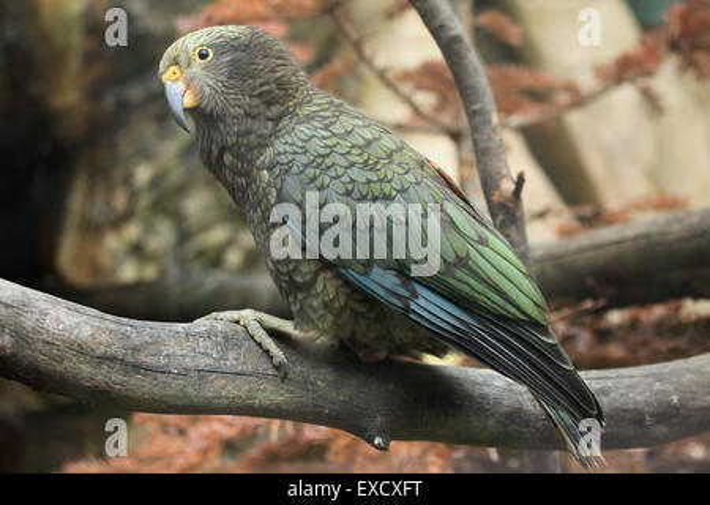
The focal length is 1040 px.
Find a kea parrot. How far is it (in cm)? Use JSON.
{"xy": [352, 174], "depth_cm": 77.8}
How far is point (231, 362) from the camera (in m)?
0.763
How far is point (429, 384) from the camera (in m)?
0.835
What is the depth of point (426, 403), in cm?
83.1
